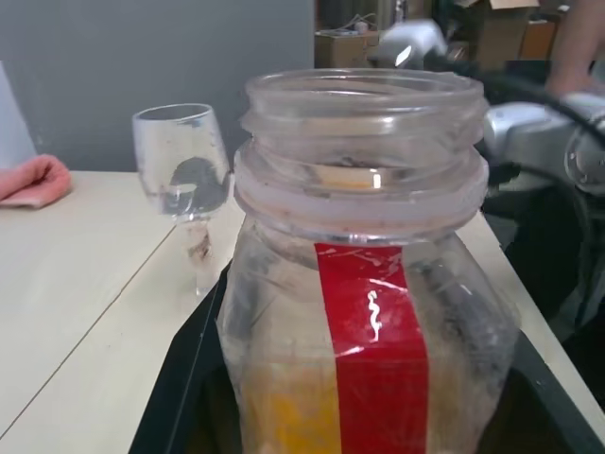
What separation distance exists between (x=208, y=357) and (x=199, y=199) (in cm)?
23.3

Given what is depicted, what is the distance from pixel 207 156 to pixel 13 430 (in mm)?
223

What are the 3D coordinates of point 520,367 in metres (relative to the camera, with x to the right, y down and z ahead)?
(0.038, 0.024, 0.064)

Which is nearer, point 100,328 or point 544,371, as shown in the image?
point 544,371

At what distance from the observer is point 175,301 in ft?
1.130

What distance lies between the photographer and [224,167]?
0.952ft

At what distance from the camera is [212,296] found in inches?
2.81

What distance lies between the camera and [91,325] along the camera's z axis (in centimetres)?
32.1

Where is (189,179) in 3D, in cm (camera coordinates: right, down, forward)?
(-8.3, -3.6, 27.2)

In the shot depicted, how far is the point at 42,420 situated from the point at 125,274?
0.517ft

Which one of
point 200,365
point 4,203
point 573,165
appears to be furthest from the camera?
point 4,203

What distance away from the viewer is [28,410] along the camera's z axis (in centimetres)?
25.2

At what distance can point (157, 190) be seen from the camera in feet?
0.896

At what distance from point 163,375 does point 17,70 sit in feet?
2.638

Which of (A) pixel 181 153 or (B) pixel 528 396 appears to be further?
(A) pixel 181 153

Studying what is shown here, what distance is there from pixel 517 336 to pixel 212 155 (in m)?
0.246

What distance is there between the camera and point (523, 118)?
9.82 inches

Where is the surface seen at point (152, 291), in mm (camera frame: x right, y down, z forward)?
(-145, 61, 358)

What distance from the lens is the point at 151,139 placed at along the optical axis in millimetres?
256

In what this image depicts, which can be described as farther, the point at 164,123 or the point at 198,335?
the point at 164,123

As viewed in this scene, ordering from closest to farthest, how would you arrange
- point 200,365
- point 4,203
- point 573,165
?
1. point 200,365
2. point 573,165
3. point 4,203

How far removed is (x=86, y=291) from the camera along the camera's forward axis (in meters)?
0.360
